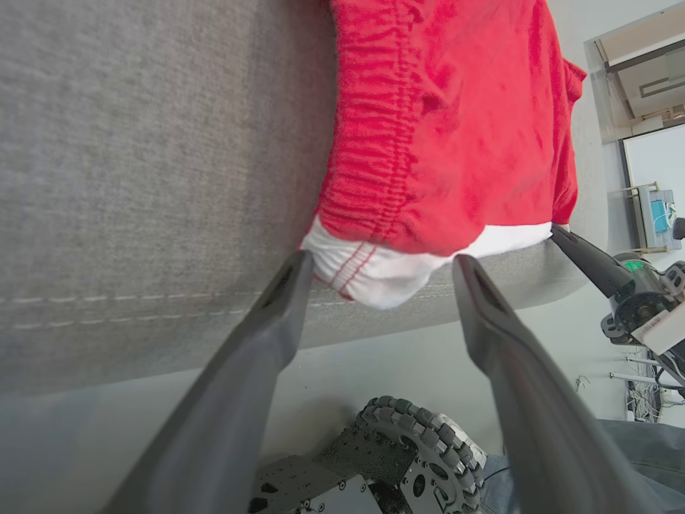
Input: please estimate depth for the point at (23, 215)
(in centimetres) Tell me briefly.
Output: The depth is 7.2 cm.
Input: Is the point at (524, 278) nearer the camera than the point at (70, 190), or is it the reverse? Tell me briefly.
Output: The point at (70, 190) is nearer.
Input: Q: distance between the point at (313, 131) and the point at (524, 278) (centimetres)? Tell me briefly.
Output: Roughly 23.7 cm.
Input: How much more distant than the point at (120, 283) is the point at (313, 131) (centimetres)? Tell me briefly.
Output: It's 2.4 cm farther away.
